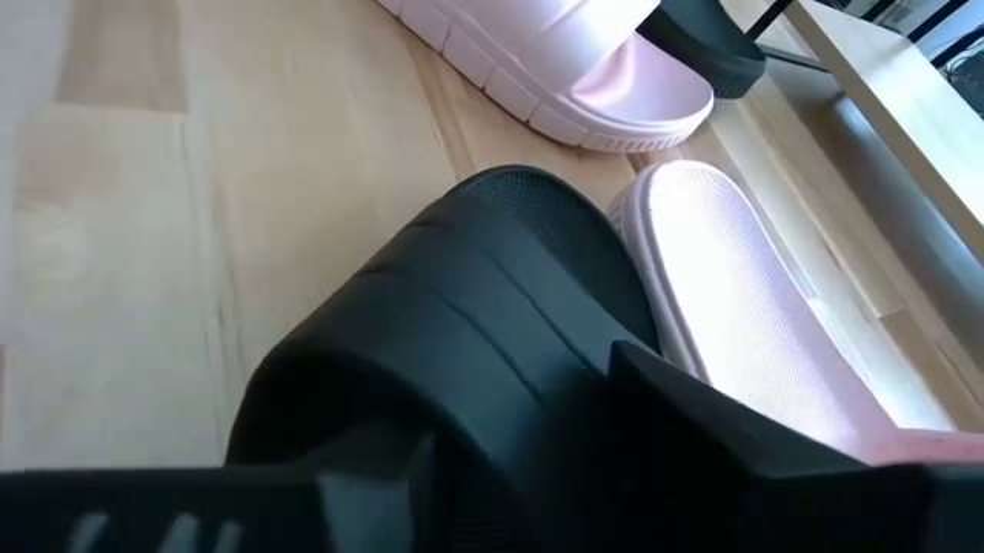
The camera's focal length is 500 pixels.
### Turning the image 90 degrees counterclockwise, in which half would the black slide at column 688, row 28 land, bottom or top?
top

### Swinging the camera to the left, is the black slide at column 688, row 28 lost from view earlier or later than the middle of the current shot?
earlier

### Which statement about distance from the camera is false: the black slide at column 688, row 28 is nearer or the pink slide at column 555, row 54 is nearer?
the black slide is nearer

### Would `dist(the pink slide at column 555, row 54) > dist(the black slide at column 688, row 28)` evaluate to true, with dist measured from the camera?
no

